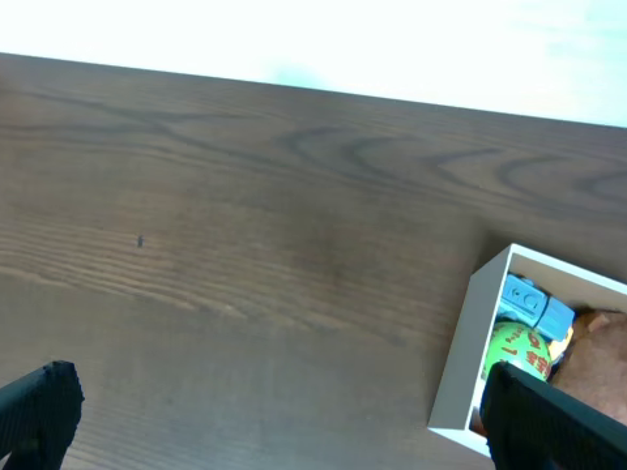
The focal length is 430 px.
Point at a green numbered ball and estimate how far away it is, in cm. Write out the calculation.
Position in the image: (519, 346)
Edges: (489, 349), (548, 351)
Apparent size = √((548 − 489)² + (351 − 349)²) = 59 px
True size ≈ 5.5 cm
Distance = focal length × true size ÷ apparent size = 430 × 5.5 ÷ 59 = 40.1 cm
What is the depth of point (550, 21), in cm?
47.0
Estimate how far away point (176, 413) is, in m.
0.46
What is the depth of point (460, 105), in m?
0.61
